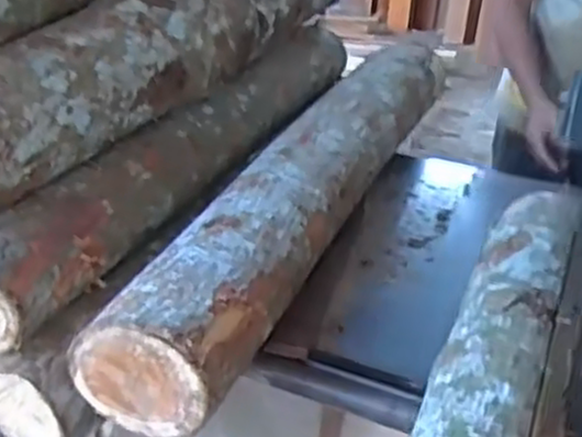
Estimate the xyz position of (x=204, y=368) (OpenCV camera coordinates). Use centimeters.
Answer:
(-9.4, 16.1, 86.3)

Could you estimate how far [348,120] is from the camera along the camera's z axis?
138.2 cm

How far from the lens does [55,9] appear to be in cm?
116.0

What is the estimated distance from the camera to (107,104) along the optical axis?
1103mm

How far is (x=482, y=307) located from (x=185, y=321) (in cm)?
36.7

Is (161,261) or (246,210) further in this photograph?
(246,210)

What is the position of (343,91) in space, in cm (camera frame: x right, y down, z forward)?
(9.8, -24.3, 152.0)

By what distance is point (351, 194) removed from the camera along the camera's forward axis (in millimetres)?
1290

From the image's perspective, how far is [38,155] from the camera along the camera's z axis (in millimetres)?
1009

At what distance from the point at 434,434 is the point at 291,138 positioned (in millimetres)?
626

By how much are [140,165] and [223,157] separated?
0.201m

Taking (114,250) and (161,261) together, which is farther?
(114,250)

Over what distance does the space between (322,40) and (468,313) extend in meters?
0.901

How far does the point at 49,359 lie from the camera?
990mm

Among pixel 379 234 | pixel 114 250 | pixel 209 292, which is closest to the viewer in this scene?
pixel 209 292

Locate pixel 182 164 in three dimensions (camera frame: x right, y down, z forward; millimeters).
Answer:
(-172, -87, 1246)

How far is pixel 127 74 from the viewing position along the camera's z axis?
113.5cm

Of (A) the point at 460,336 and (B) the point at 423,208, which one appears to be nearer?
(A) the point at 460,336

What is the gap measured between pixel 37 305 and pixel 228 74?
0.545 metres

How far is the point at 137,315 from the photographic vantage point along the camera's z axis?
0.875m

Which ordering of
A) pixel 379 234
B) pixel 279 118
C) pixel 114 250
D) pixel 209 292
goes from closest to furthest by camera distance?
pixel 209 292 → pixel 114 250 → pixel 379 234 → pixel 279 118

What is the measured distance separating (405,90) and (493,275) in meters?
0.619

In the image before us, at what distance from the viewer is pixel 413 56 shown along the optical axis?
173.0 centimetres
